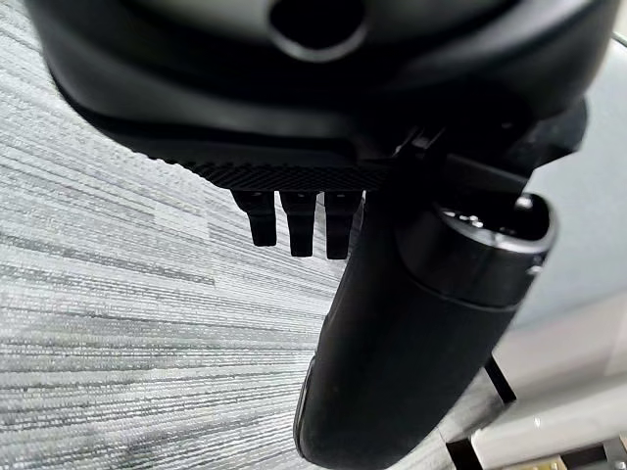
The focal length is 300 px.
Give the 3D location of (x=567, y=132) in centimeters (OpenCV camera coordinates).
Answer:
(4.9, -2.3, 6.0)

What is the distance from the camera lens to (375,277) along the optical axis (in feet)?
0.235

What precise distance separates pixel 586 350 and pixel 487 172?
1.119 m

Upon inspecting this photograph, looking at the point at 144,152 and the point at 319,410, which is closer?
the point at 144,152

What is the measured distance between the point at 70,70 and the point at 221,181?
0.038 meters

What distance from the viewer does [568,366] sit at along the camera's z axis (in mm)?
893

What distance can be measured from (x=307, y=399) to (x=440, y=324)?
61mm

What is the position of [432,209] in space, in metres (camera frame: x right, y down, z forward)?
(0.022, -0.008, 0.061)

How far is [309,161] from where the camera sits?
0.218 feet

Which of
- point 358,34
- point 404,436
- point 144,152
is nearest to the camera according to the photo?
point 358,34

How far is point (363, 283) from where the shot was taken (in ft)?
0.246

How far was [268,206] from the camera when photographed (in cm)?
12.9

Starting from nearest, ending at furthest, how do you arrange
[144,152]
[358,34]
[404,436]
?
[358,34] → [144,152] → [404,436]

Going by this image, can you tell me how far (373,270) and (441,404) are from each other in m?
0.042

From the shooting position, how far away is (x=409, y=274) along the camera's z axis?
0.214ft

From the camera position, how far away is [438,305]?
64 mm

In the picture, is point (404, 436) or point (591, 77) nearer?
point (591, 77)

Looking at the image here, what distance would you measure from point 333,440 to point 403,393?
3.5 cm

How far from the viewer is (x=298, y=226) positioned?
0.145 metres

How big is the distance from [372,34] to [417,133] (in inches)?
0.83

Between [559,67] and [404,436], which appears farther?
[404,436]

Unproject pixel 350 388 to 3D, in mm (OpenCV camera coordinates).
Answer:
(7, 40, 84)

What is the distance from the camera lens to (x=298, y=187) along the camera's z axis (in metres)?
0.083
